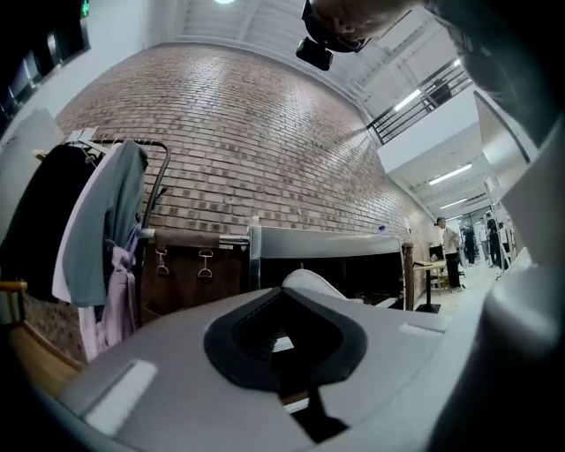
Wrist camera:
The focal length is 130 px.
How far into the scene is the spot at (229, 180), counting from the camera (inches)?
31.7 inches.
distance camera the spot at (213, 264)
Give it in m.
0.288 metres.
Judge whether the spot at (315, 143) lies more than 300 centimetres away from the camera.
Nope.
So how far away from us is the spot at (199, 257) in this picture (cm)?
27.2 centimetres.
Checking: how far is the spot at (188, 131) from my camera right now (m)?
0.744 metres.
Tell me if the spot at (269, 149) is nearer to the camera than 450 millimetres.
Nope.
